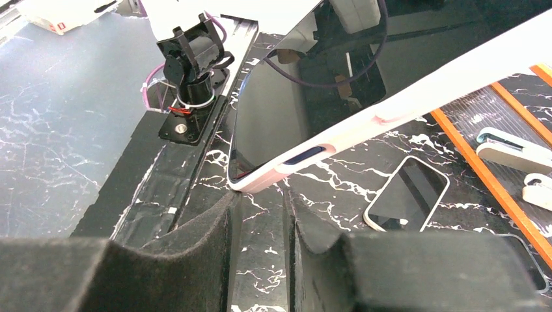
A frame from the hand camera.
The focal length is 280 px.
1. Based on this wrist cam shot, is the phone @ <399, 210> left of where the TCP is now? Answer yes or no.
No.
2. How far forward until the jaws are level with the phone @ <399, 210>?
I'd say 12.0 cm.
